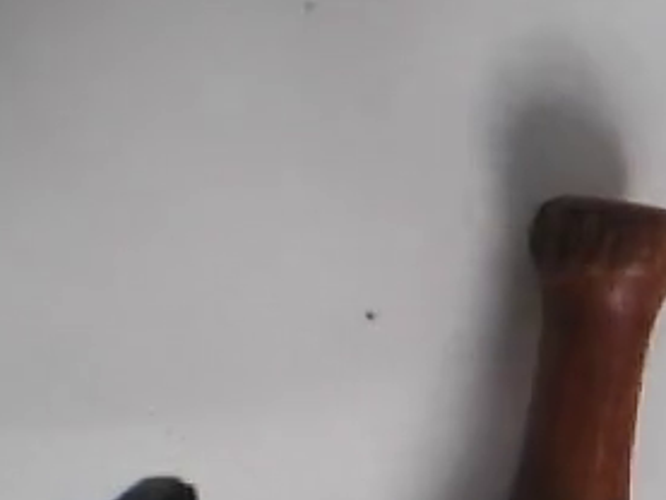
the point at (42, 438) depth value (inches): 7.0
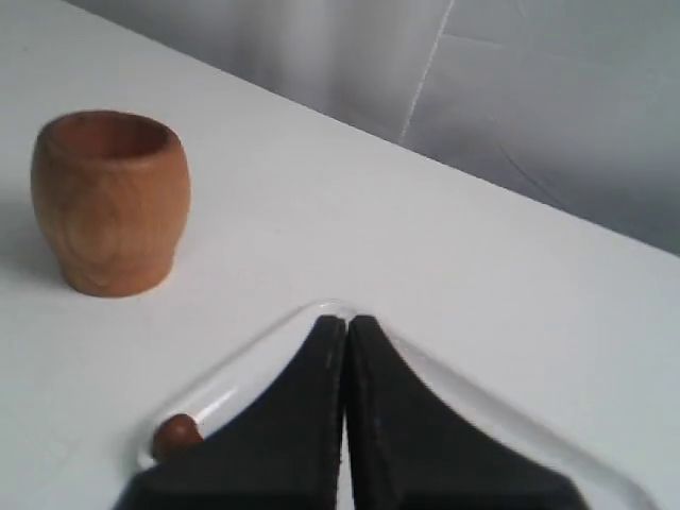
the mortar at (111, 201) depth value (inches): 13.2
